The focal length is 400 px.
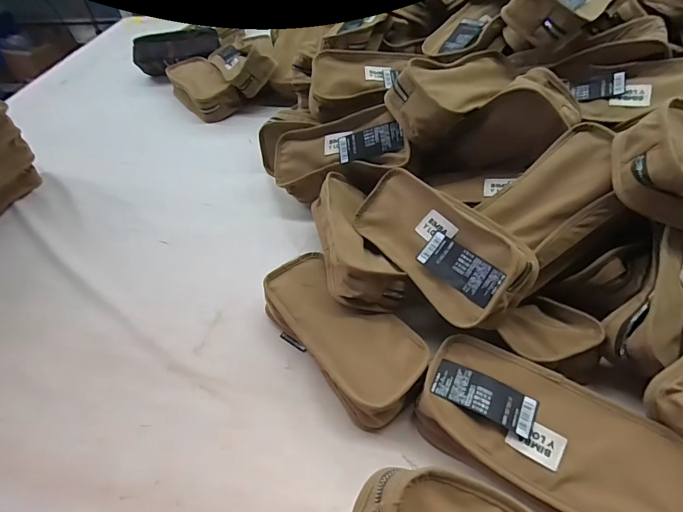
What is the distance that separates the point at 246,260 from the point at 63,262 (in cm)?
24.6

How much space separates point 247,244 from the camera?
538 mm

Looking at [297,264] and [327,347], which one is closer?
[327,347]

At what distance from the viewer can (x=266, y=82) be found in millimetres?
736

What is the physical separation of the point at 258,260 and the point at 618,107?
467 mm

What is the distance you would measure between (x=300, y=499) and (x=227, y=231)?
13.86 inches

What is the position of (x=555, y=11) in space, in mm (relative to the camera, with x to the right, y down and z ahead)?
(246, -282, 472)

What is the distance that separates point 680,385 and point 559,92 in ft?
0.981

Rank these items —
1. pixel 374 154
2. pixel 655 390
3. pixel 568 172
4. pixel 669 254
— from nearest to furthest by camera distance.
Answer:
pixel 655 390, pixel 669 254, pixel 568 172, pixel 374 154

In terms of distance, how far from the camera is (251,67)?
70.4 centimetres

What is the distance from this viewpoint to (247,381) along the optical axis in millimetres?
409

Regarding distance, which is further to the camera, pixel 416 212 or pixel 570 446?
pixel 416 212

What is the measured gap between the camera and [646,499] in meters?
0.288

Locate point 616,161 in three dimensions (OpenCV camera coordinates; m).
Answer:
(0.243, -0.084, 0.365)

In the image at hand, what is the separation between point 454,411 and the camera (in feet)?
1.091

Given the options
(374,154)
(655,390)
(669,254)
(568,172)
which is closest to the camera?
(655,390)

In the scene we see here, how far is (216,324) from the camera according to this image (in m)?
0.457

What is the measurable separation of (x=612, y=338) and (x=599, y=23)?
0.456 metres

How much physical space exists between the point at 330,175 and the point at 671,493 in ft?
1.365

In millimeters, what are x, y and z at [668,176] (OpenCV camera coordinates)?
(252, -62, 320)

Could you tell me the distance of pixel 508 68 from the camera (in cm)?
54.3

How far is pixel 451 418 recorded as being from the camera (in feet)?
1.087
